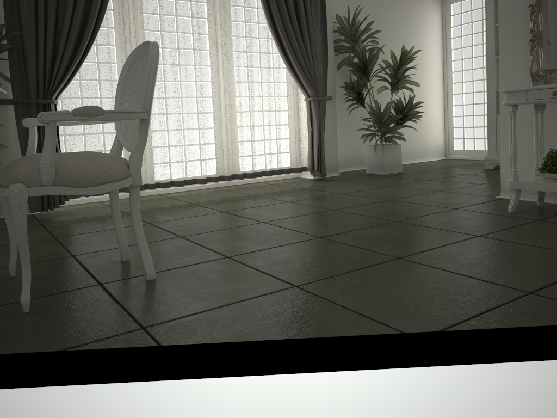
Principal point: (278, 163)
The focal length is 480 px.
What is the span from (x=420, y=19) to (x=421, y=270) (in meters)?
5.91

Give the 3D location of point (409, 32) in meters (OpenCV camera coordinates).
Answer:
(1.91, -1.90, 7.00)

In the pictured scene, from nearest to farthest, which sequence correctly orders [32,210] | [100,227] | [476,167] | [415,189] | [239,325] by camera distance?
[239,325]
[100,227]
[32,210]
[415,189]
[476,167]

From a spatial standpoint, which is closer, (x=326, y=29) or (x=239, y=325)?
(x=239, y=325)

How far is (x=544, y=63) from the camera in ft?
10.9

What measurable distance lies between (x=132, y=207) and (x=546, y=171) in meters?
2.44

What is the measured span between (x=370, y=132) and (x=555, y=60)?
11.3ft

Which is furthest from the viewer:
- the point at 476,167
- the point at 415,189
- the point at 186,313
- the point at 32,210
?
the point at 476,167

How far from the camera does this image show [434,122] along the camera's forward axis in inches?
291

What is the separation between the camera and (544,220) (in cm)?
286

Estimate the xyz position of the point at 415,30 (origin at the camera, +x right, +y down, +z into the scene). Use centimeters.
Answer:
(201, -196, 707)

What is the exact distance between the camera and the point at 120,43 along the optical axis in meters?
4.36

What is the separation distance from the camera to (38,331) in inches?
62.4

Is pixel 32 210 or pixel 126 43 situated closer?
pixel 32 210

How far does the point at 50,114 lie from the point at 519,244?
2.19 m

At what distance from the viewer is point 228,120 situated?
499 cm

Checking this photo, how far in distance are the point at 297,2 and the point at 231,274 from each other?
3.88 meters

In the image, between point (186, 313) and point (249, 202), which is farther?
point (249, 202)

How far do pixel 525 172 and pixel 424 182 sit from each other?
1384 millimetres

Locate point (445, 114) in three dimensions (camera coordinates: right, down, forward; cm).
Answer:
(261, -76, 748)

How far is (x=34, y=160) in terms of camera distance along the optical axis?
1.84 m

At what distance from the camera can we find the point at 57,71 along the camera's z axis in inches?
153

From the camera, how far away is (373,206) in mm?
3627
